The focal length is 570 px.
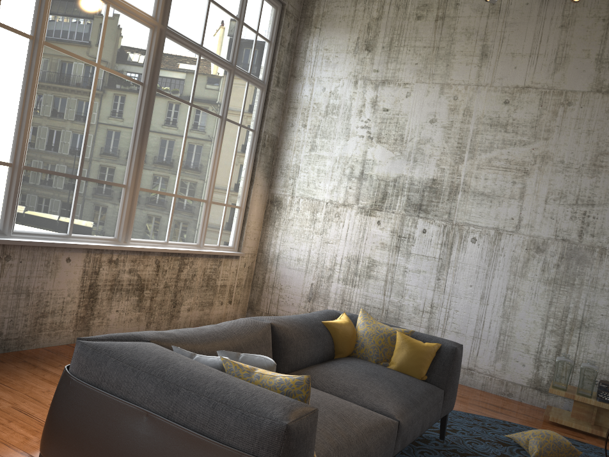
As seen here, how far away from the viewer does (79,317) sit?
539 cm

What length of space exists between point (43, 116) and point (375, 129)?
4.07 metres

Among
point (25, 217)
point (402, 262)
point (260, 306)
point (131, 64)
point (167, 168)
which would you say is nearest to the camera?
point (25, 217)

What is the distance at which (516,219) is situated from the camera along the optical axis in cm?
652

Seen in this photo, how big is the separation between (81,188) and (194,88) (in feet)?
6.08

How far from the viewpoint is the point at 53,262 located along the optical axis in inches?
198

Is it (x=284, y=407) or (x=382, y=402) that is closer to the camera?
(x=284, y=407)

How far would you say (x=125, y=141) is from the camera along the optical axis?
564 cm

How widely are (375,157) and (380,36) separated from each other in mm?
1585

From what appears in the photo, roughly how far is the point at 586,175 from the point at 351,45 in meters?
3.36

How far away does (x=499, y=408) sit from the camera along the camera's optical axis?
5910mm

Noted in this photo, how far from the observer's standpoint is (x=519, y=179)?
6.54m

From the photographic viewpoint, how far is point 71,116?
503 centimetres

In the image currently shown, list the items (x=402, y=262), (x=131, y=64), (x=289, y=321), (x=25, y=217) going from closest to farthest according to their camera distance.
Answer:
(x=289, y=321) → (x=25, y=217) → (x=131, y=64) → (x=402, y=262)

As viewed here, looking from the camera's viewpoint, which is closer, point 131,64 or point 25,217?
point 25,217

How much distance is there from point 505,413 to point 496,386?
29.5 inches

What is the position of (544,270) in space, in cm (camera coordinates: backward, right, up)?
(-635, 267, -47)

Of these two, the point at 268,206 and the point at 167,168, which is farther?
the point at 268,206

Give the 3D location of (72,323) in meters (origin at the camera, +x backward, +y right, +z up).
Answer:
(-5.33, -2.20, -0.90)

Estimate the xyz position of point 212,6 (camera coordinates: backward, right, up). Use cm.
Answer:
(-644, -104, 250)

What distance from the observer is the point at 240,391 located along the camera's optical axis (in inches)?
90.9

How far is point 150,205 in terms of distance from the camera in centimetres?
610

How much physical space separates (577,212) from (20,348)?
18.9ft
